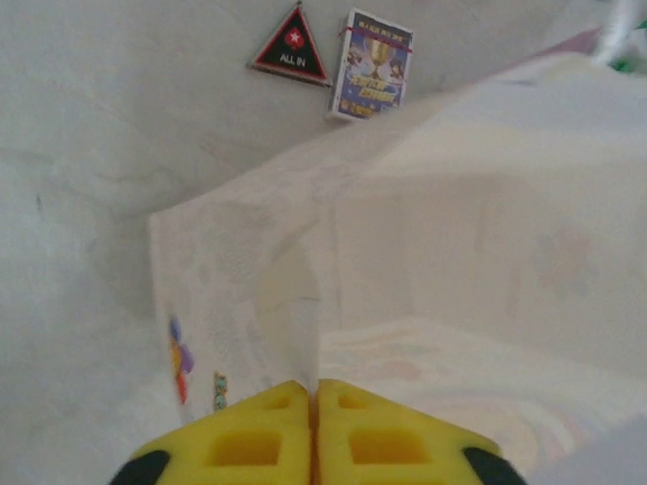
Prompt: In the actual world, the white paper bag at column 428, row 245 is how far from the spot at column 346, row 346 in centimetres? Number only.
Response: 9.3

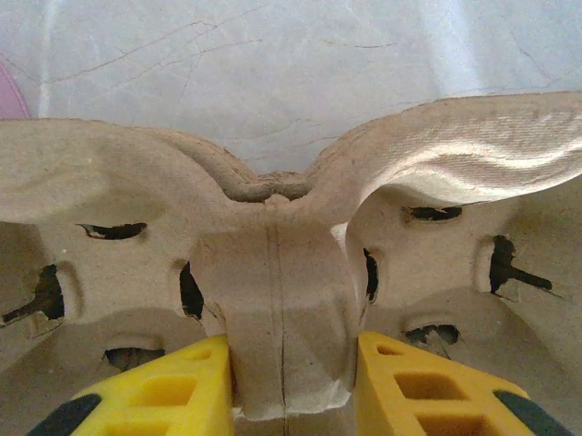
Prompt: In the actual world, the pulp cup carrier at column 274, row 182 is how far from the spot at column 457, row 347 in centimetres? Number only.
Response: 9.1

